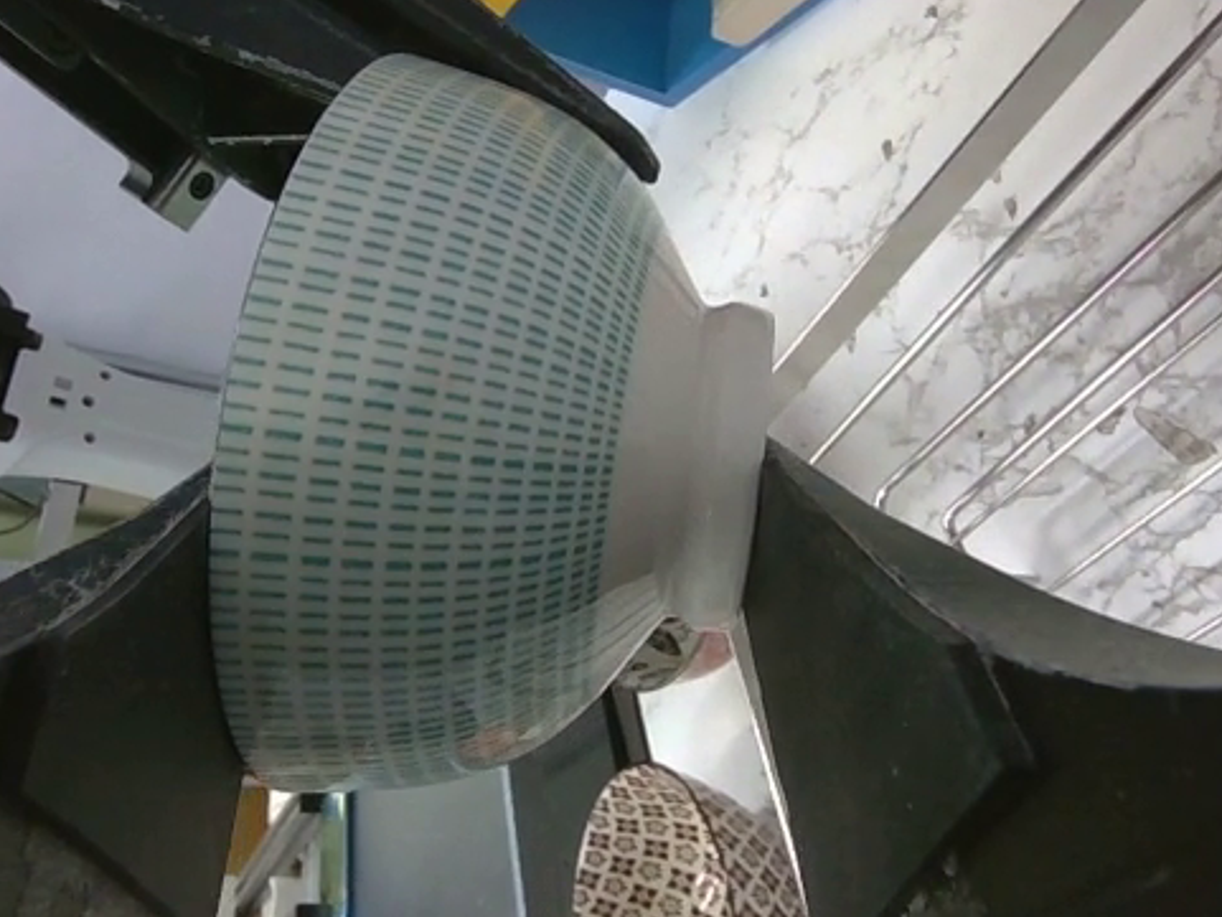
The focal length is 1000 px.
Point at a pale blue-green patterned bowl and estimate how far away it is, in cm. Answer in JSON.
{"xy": [489, 450], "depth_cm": 11.3}
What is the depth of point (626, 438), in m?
0.12
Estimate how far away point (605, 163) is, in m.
0.14
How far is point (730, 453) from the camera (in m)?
0.13
